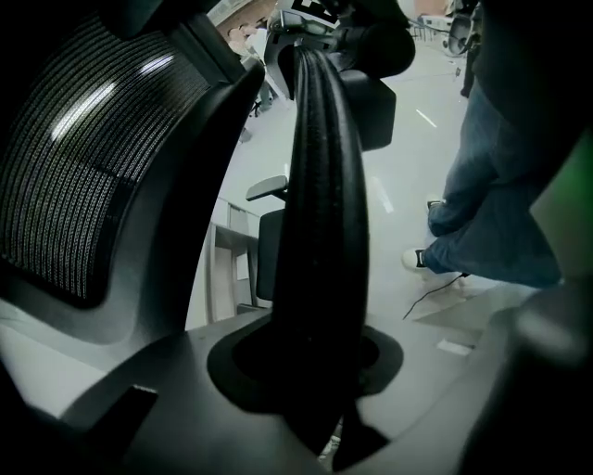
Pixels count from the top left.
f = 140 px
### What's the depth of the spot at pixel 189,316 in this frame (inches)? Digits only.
20

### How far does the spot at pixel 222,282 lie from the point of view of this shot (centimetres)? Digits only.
97

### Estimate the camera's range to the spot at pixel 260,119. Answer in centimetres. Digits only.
239

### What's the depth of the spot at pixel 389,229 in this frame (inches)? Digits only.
36

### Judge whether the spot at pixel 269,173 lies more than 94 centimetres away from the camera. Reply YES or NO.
YES

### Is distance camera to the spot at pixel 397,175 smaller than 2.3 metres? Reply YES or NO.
YES

